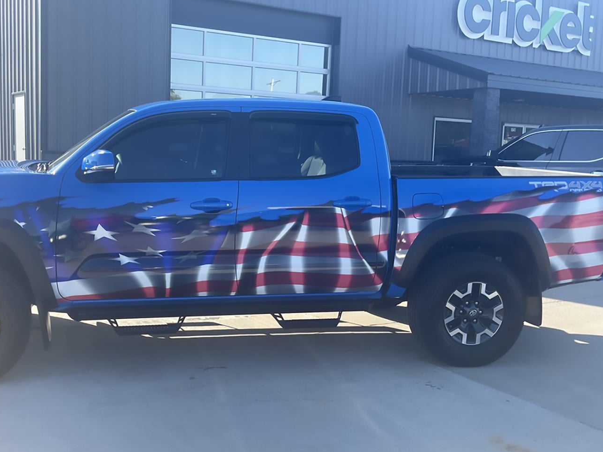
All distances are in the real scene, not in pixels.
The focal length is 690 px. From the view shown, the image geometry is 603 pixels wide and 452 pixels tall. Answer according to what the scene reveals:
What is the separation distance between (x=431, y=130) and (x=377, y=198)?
1257cm

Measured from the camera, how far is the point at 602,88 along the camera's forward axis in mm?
16212

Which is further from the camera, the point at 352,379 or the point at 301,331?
the point at 301,331

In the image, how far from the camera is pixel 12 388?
4.42 m

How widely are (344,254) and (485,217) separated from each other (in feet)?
3.62

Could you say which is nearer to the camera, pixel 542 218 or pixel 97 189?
pixel 97 189

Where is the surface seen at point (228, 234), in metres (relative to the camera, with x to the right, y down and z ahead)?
(-0.50, 0.06, 4.66)

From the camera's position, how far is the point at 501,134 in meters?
19.4

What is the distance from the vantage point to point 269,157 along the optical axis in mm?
4885

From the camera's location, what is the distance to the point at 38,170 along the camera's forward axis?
4875 mm

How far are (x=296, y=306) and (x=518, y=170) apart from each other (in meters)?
2.50

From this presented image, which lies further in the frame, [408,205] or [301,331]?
[301,331]

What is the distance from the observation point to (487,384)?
505cm

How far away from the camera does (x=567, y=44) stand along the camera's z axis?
19271 mm

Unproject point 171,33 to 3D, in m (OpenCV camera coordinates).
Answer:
(-2.45, -3.65, 12.89)

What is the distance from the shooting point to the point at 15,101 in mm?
13349

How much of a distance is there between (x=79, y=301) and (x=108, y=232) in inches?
20.3

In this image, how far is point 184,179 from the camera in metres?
4.63

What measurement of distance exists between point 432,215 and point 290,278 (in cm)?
114

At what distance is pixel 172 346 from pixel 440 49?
13.3 m

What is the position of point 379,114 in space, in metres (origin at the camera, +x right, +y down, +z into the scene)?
(1.76, -2.52, 15.87)
